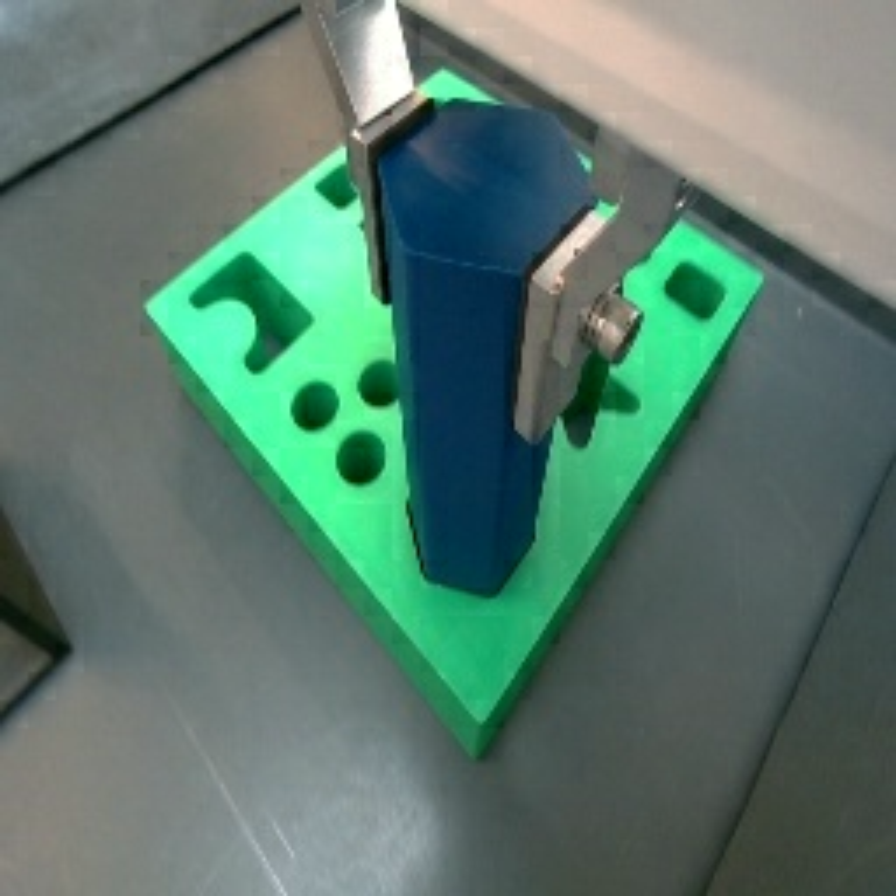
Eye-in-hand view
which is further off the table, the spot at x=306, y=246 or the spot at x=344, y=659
The spot at x=306, y=246.
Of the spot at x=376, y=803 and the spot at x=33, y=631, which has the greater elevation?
The spot at x=33, y=631.
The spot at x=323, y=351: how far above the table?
38 millimeters.
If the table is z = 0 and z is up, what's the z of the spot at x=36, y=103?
23 millimeters.
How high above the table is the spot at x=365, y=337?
37 millimeters.
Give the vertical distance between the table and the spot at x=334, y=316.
37 millimeters.
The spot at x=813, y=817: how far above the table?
20 millimeters.
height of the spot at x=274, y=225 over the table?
39 millimeters.
